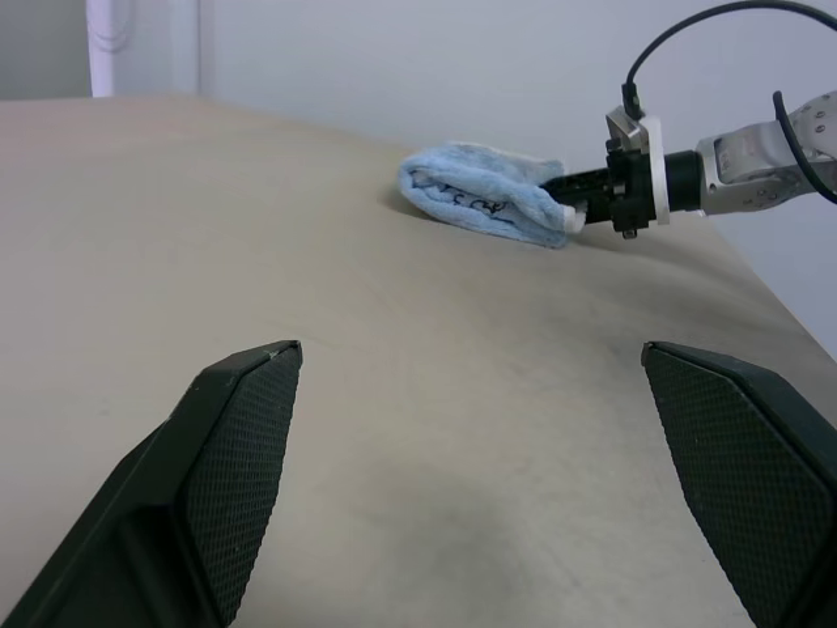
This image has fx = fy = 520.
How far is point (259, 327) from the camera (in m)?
0.23
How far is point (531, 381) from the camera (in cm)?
23.5
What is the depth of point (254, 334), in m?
0.23
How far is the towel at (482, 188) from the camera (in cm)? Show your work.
Real size ~ 14.0 cm
Edges: (399, 170), (573, 208)
Apparent size = sqrt((573 - 399)**2 + (208 - 170)**2) = 178 px
Depth = focal length * real size / apparent size = 520 * 14.0 / 178 = 40.9 cm
